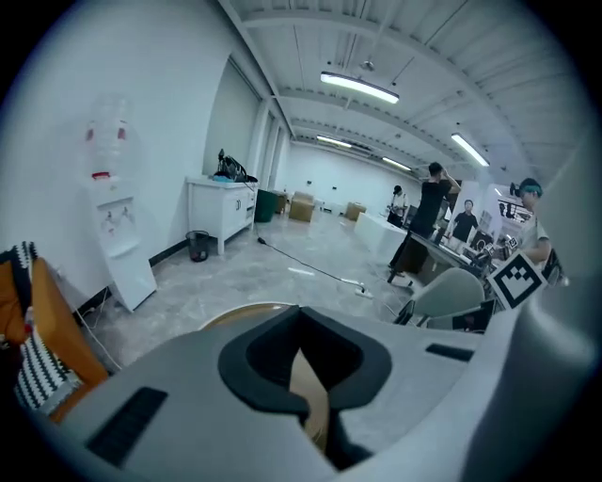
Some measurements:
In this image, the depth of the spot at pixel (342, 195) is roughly 212.3 inches.
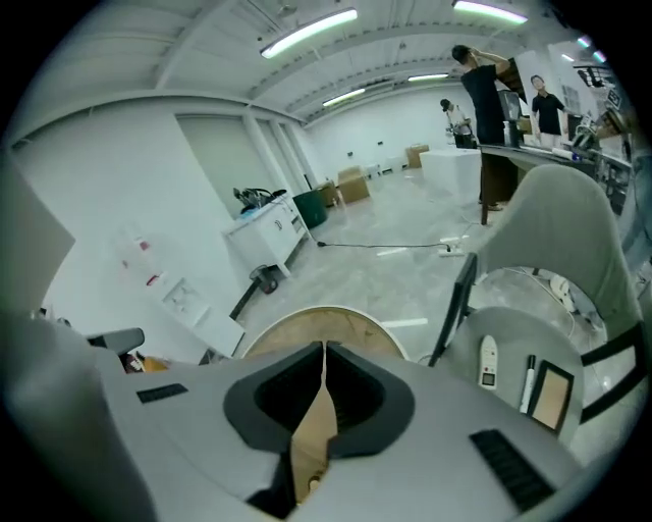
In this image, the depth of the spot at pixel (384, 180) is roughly 147.8 inches.
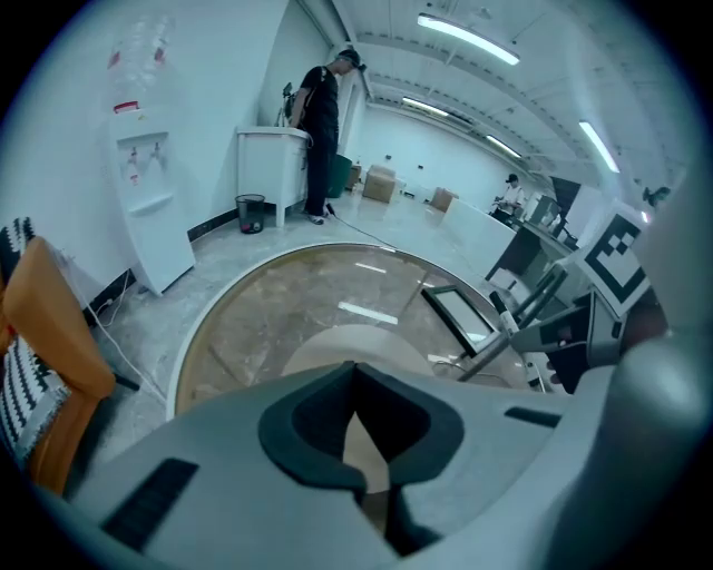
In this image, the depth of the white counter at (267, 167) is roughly 41.8 inches.
